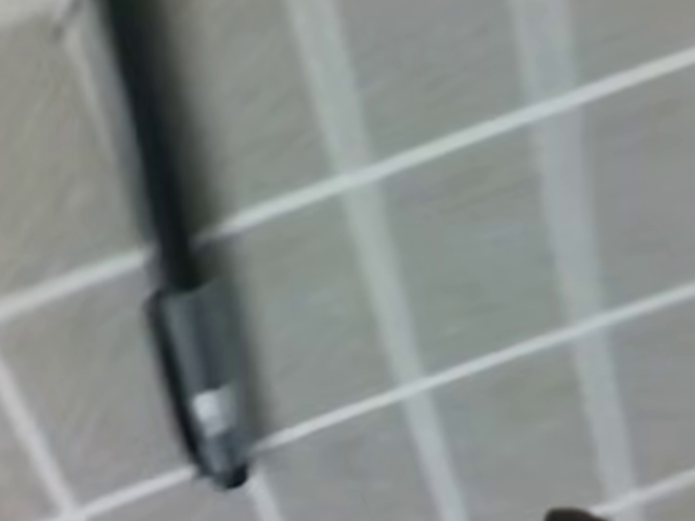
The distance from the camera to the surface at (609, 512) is 9.1 inches.
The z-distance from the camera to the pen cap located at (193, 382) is 7.5 inches.
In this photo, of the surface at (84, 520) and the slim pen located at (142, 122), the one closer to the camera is the slim pen located at (142, 122).
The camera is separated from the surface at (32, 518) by 8.0 inches.
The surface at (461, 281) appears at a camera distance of 8.0 inches.
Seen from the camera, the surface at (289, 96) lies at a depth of 7.1 inches.
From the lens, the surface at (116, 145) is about 7.1 inches away.
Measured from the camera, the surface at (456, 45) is 7.2 inches away.
